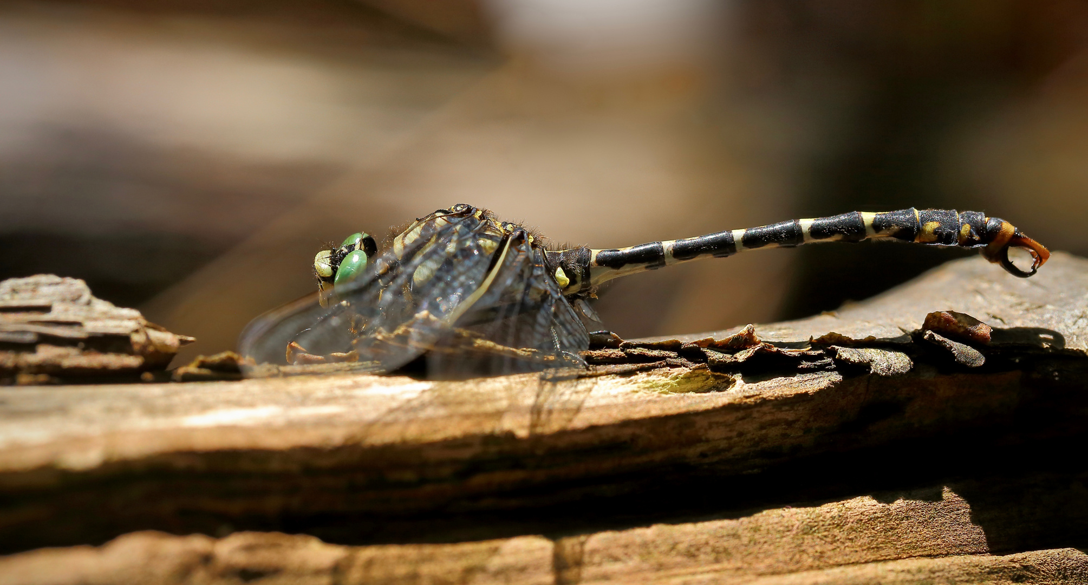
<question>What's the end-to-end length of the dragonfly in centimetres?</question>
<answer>6.3 centimeters.</answer>
